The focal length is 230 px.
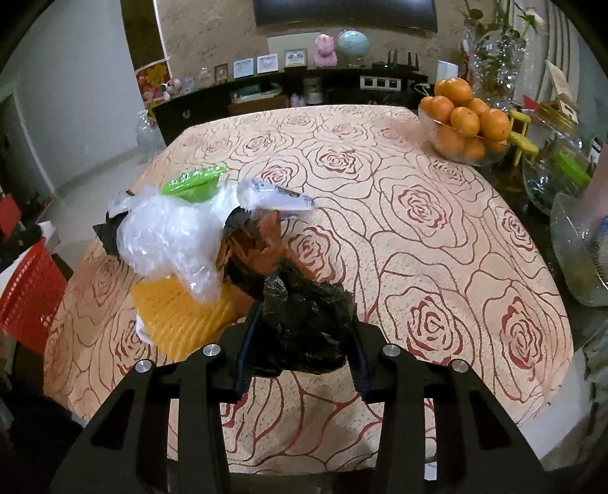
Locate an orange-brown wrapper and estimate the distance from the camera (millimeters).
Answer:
(259,247), 147 millimeters

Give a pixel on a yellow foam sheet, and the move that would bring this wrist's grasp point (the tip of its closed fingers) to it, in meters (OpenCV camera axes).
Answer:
[179, 308], offset (-0.091, 0.006, 0.023)

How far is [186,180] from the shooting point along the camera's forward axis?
185 millimetres

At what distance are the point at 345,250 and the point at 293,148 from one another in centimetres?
23.9

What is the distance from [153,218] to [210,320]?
0.289 ft

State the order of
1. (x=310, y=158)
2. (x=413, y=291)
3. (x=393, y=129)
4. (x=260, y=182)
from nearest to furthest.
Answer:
(x=413, y=291), (x=260, y=182), (x=310, y=158), (x=393, y=129)

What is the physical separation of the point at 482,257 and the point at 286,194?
0.693 feet

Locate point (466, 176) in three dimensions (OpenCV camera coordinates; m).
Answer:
(0.252, -0.114, 0.283)

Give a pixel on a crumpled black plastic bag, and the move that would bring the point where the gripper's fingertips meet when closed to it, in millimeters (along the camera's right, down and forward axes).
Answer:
(308,320), offset (1, -9, -39)

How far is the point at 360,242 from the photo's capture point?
22.0 centimetres

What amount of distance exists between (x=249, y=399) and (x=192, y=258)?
109 mm

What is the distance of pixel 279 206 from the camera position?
8.36 inches

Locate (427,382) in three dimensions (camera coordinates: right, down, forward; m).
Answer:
(0.042, 0.044, 0.061)

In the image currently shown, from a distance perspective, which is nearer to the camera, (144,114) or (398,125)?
(398,125)

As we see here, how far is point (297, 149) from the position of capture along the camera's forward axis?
36.8cm

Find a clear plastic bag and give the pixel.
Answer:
(171, 236)

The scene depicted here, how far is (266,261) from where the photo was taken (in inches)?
5.95

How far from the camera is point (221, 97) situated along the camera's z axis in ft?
3.67

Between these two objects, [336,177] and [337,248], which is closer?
[337,248]

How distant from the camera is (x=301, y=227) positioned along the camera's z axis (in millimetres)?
241

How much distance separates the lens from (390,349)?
0.07 m
